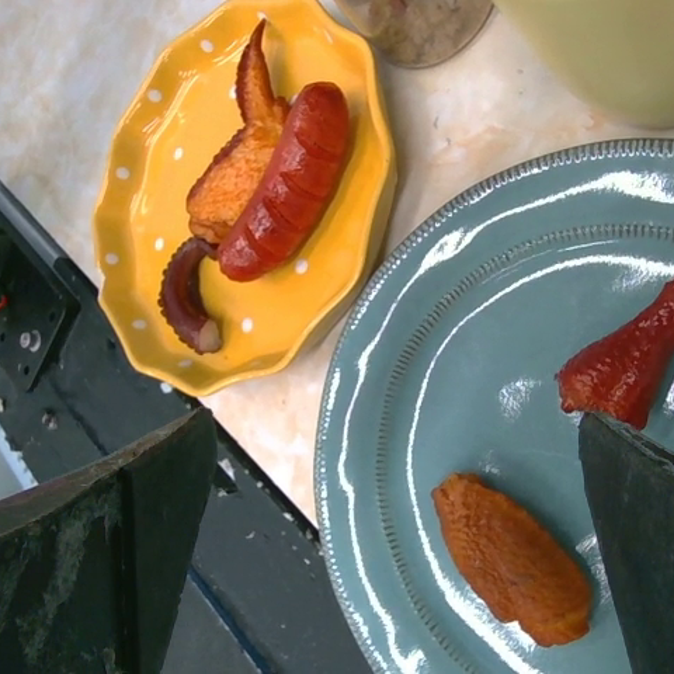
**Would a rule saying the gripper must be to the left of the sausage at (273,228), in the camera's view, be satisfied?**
no

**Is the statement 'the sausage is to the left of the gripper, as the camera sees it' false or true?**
true

